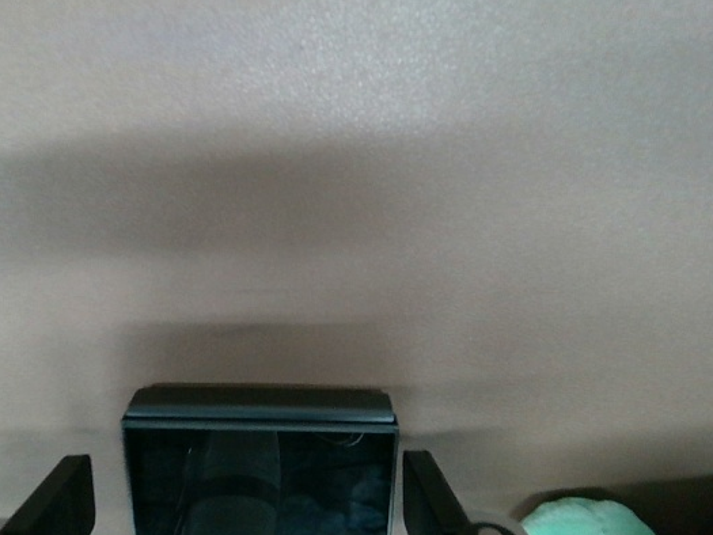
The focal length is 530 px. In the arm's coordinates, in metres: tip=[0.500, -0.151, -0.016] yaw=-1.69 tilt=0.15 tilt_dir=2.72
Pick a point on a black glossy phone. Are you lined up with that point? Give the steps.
Black glossy phone: at (260, 500)
Going straight down, the gripper lands at: (248, 462)
Gap right in the image ≈ 0.005 m
Gap up in the image ≈ 0.000 m
Image right, in the arm's axes = (cos(yaw), sin(yaw)) = (cos(-1.69), sin(-1.69)) = (-0.119, -0.993)
Image up, in the arm's axes = (-sin(yaw), cos(yaw)) = (0.993, -0.119)
Move = gap right * image right + gap up * image up = 0.005 * (-0.119, -0.993) + 0.000 * (0.993, -0.119) = (-0.001, -0.005) m
New position = tip + move = (0.500, -0.151) + (-0.001, -0.005) = (0.499, -0.156) m
Length of the move = sqrt((-0.001)^2 + (-0.005)^2) = 0.005 m
Lined up (within 0.02 m)? 0.005 < 0.02, so yes
